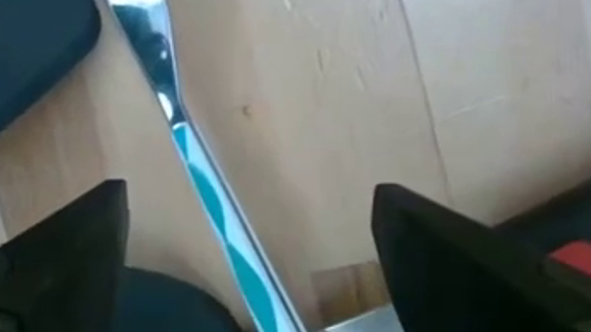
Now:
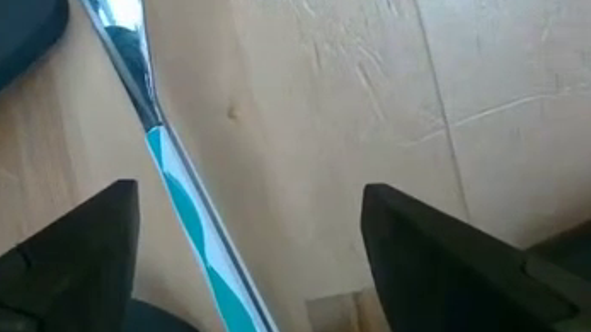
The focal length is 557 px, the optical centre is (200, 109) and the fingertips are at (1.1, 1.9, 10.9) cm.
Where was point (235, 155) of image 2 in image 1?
[250, 147]
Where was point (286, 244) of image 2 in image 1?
[295, 224]
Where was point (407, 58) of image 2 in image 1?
[398, 63]
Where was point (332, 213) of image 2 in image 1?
[335, 197]
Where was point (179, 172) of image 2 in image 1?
[202, 163]
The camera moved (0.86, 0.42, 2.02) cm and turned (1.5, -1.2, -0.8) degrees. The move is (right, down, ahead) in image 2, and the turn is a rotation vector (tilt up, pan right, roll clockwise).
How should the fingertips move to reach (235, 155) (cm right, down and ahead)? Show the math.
Same point in image 1: (250, 147)
Lens distortion: small
Without the rotation = (250, 147) rotated by (-1.5, 1.2, 0.8) degrees = (261, 163)
Disparity in x = 261 - 235 = 26 px
Pixels from centre = 261 - 200 = 61 px
Depth = (focal length * move right - pixels from centre * move ahead) / disparity = (557 * 0.86 - 61 * 2.02) / 26 = (479.02 - 123.22) / 26 = 355.8 / 26 = 13.7 cm
Right of the camera = (x - centre x) * depth / focal length = (235 - 200) * 13.7 / 557 = 0.9 cm
Down from the camera = (y - centre y) * depth / focal length = (155 - 109) * 13.7 / 557 = 1.1 cm
Offset = (right, down, depth) - fingertips = (0.9, 1.1, 13.7) - (1.1, 1.9, 10.9) = (-0.2, -0.8, 2.8) cm
Between the fingers? no
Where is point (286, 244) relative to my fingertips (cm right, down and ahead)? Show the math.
Same point in image 1: (295, 224)
Lens distortion: small
Without the rotation = (295, 224) rotated by (-1.5, 1.2, 0.8) degrees = (306, 241)
Disparity in x = 306 - 286 = 20 px
Pixels from centre = 306 - 200 = 106 px
Depth = (focal length * move right - pixels from centre * move ahead) / disparity = (557 * 0.86 - 106 * 2.02) / 20 = (479.02 - 214.12) / 20 = 264.9 / 20 = 13.2 cm
Right of the camera = (x - centre x) * depth / focal length = (286 - 200) * 13.2 / 557 = 2.0 cm
Down from the camera = (y - centre y) * depth / focal length = (244 - 109) * 13.2 / 557 = 3.2 cm
Offset = (right, down, depth) - fingertips = (2.0, 3.2, 13.2) - (1.1, 1.9, 10.9) = (0.9, 1.3, 2.3) cm
Between the fingers? no
